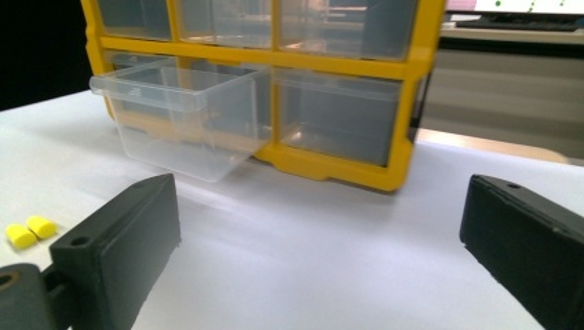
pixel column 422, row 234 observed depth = 23.5 centimeters
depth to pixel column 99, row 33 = 36.0 centimeters
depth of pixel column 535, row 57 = 113.0 centimeters
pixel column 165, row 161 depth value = 26.6 centimeters
